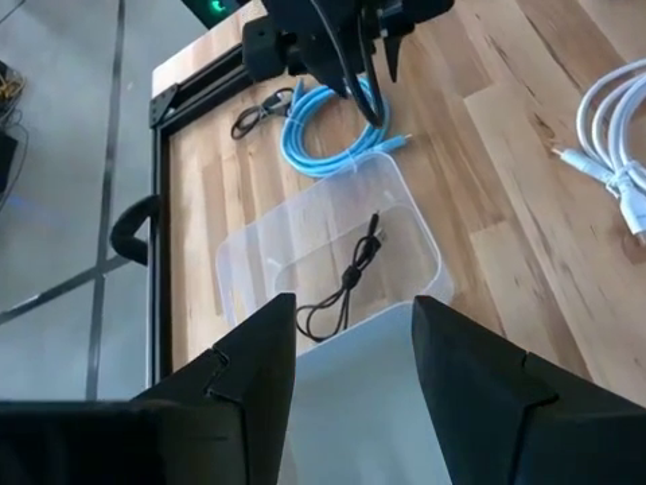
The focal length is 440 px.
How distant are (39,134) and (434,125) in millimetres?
3465

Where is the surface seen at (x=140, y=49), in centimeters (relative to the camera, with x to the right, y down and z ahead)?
(-117.6, -124.4, 279.3)

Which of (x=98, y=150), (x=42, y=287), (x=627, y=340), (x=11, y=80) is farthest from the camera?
(x=11, y=80)

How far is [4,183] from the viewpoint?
304.3 centimetres

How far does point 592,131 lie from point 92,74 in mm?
3401

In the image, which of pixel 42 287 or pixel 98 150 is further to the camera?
pixel 98 150

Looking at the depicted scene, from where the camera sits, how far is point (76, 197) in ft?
8.287

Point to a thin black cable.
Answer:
(345, 275)

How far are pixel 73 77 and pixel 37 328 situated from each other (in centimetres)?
191.1

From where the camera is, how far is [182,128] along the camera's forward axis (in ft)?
2.242

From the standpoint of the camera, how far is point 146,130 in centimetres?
241.1

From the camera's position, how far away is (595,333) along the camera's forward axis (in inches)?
12.65

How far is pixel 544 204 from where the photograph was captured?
0.374 metres

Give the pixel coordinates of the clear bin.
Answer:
[419, 249]

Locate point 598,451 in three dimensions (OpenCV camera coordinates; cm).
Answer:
(2.9, 2.2, 4.6)

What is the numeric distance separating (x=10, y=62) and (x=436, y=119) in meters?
4.813

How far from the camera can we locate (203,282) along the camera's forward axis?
0.539 m

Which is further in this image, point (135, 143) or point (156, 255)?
point (135, 143)

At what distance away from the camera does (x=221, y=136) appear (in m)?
0.628
